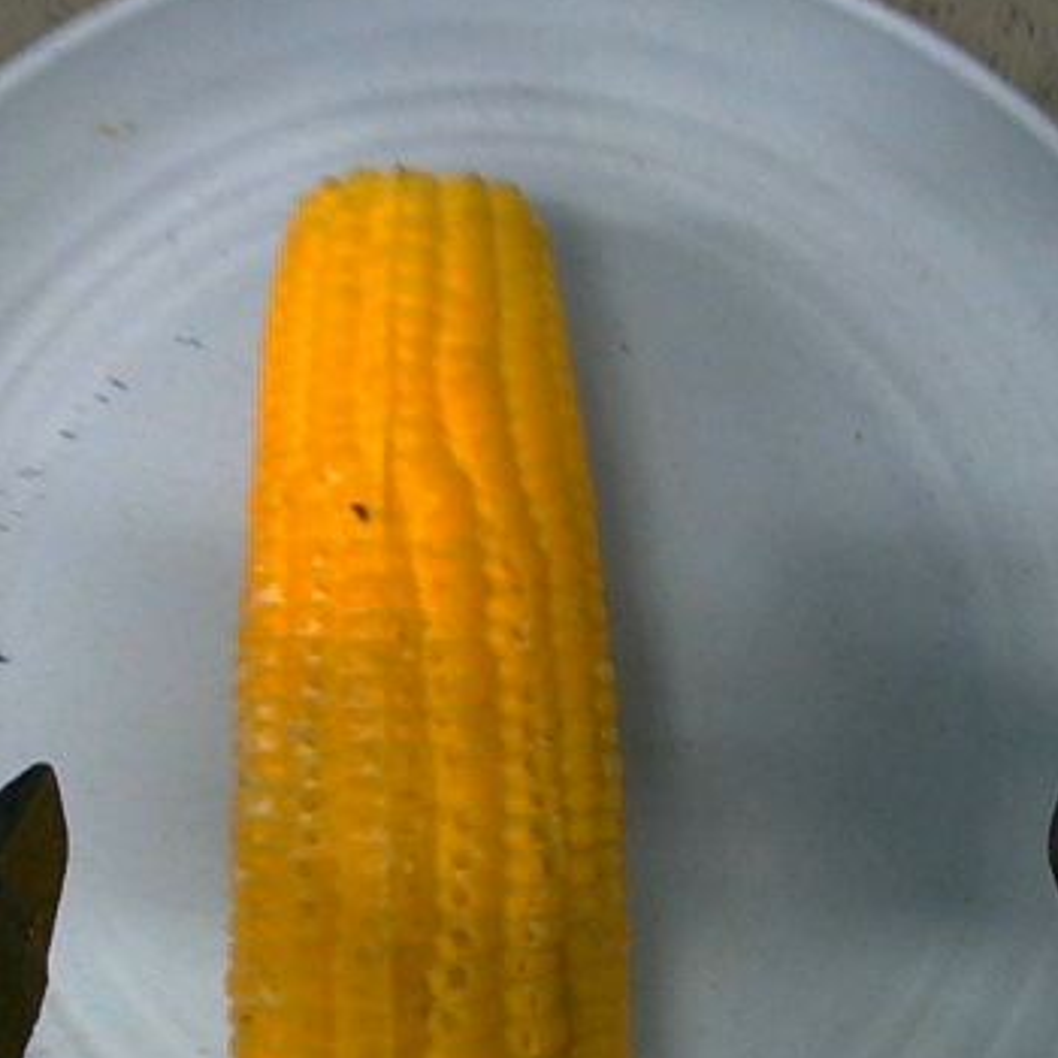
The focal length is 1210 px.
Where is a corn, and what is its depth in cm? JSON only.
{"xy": [427, 917], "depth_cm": 13.1}
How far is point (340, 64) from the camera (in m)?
0.18
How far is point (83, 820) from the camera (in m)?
0.18
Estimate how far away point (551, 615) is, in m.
0.14
